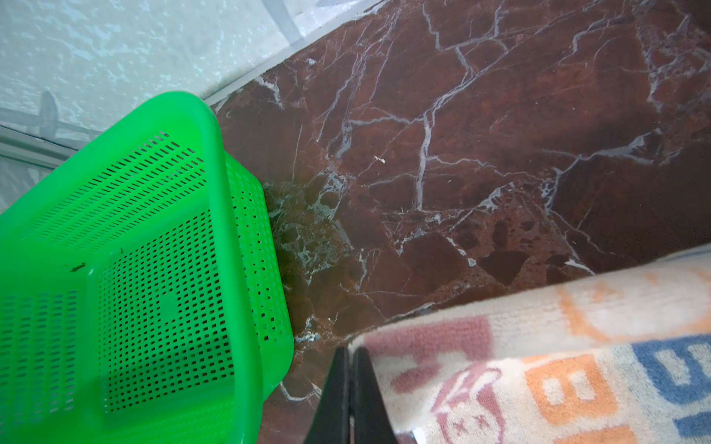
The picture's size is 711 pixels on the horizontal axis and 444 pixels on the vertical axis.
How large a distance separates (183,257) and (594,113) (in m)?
0.40

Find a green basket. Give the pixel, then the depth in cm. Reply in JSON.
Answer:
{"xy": [211, 154], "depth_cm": 16.6}

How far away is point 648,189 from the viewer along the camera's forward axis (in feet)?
0.53

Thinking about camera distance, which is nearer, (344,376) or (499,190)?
(344,376)

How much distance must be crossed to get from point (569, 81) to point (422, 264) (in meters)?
0.17

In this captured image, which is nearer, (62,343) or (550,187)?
(550,187)

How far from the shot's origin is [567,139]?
7.12 inches

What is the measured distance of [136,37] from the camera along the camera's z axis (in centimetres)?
27.2

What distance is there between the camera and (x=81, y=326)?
12.80 inches

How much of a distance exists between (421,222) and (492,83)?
0.12 m

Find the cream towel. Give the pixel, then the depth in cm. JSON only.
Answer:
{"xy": [539, 365], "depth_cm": 16.1}

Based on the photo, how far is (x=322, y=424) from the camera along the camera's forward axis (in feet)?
0.20

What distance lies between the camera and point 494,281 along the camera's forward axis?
0.597 feet

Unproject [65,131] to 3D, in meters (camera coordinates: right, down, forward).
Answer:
(-0.412, -0.119, 0.355)

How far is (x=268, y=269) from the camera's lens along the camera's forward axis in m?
0.21

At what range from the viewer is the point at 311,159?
25.6cm

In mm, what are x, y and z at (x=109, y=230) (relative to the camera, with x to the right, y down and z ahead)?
(-300, 11, 305)

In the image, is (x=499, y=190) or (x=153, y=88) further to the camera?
(x=153, y=88)

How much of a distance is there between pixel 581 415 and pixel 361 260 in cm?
16.7
